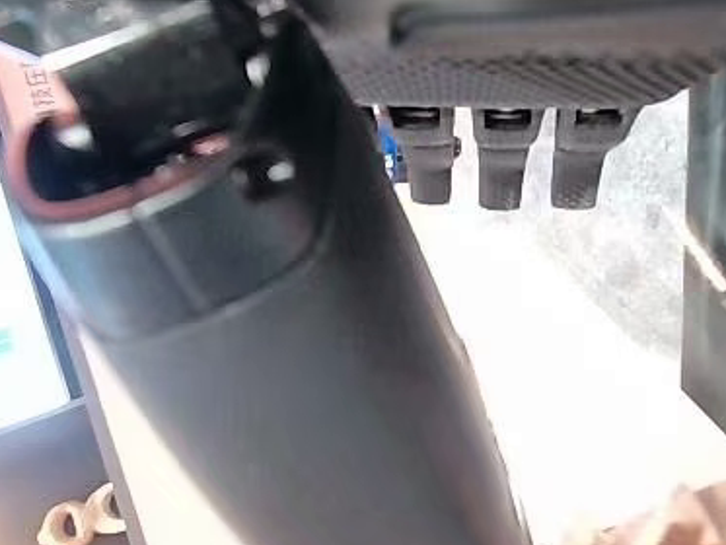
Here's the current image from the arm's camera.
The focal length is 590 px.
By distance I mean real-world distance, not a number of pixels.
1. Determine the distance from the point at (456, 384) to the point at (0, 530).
73.3 in
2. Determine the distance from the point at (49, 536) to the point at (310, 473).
69.8 in
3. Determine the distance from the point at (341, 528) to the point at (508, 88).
2.5 in
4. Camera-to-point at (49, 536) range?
62.0 in
